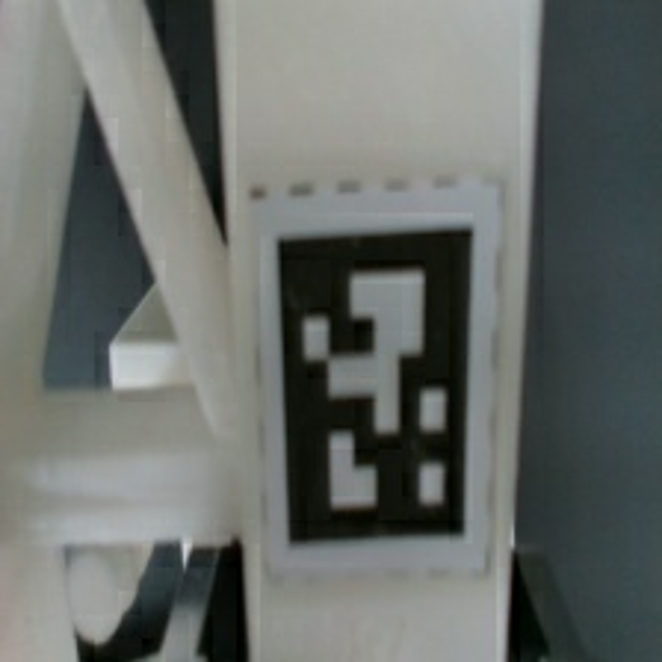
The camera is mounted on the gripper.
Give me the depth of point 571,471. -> 9 inches
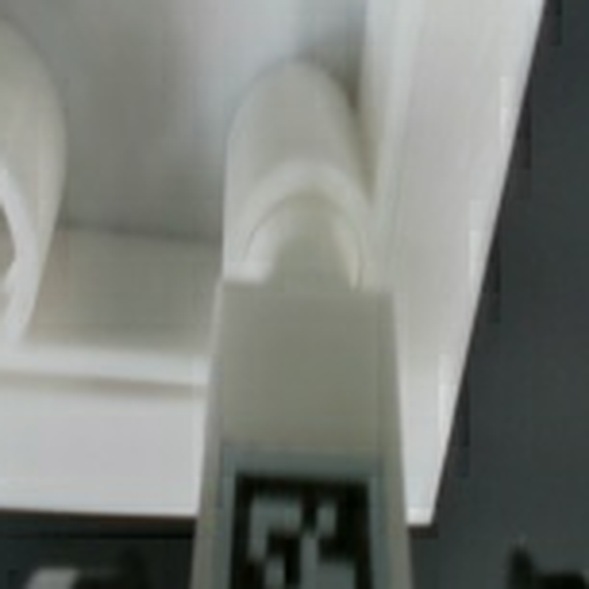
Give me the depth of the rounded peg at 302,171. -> 5 inches
